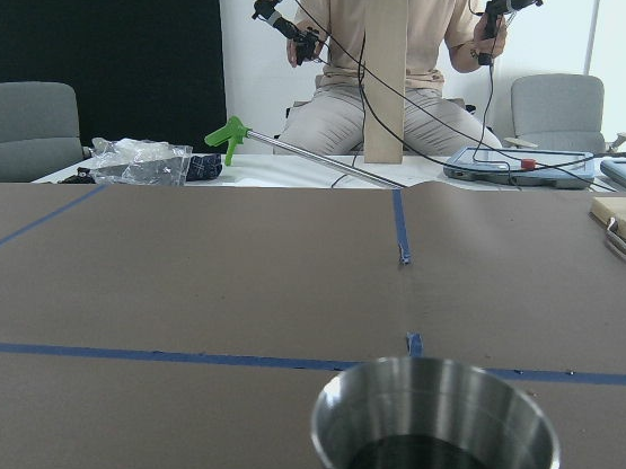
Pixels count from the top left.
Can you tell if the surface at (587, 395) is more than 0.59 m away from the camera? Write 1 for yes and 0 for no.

0

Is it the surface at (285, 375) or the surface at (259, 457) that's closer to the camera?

the surface at (259, 457)

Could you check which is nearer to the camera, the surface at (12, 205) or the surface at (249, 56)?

the surface at (12, 205)

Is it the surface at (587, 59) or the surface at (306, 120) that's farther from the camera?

the surface at (587, 59)

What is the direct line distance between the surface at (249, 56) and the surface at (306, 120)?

1.104 m

